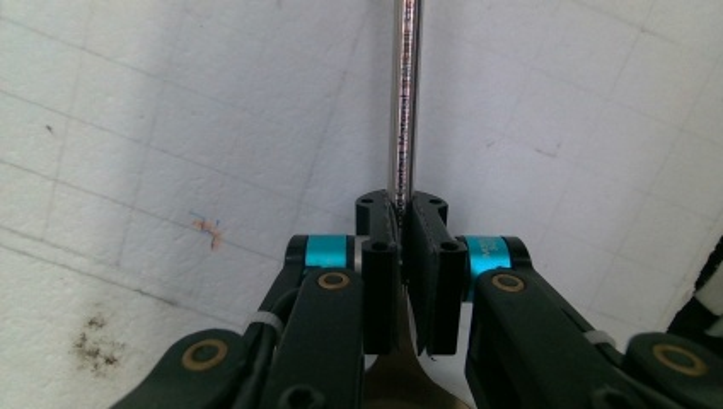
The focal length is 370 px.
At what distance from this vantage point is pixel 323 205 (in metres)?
0.111

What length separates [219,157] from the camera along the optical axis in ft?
0.357

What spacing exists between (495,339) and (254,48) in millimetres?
94

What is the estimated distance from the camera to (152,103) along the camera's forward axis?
0.348 ft

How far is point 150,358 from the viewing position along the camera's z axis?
0.398 ft

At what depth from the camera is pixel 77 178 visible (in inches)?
4.35

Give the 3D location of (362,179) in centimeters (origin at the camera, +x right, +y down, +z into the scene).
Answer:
(0.0, -0.7, 11.0)

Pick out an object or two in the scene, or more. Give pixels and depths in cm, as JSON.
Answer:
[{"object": "thin metal shaft", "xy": [406, 103], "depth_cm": 9.2}]

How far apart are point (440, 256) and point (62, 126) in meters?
0.114

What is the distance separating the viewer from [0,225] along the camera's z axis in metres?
0.114

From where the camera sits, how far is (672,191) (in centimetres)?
11.0

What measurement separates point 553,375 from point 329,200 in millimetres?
75

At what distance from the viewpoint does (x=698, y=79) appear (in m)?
0.104

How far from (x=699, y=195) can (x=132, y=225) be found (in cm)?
17.2

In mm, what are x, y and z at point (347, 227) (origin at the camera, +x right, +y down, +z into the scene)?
(-4, 7, 112)

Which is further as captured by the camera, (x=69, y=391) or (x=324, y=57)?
(x=69, y=391)
